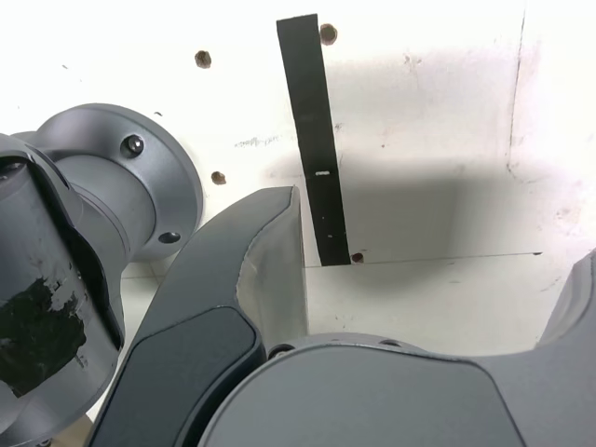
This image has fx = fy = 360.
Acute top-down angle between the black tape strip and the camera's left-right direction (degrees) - 80°
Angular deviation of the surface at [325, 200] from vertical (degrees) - 90°
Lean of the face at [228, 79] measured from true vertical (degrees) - 90°
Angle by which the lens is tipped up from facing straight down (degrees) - 33°
